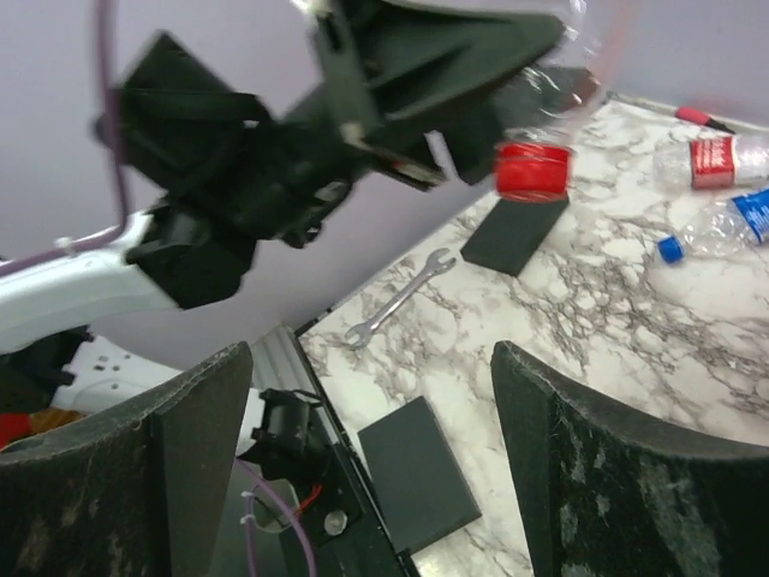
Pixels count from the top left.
Input: Give me the width of the red cap located at (532, 171), please. Give it in centimetres. Tell me briefly.
Output: Something like 3.0 centimeters.
Input: Which has the larger distance to the camera, the blue label or the red cap located at (532, 171)? Answer in a sentence.
Output: I'd go with the blue label.
Input: Distance, the blue label located at (751, 204) to the red cap located at (532, 171) (centimetres)? Answer in a sentence.
Output: That's roughly 51.0 centimeters.
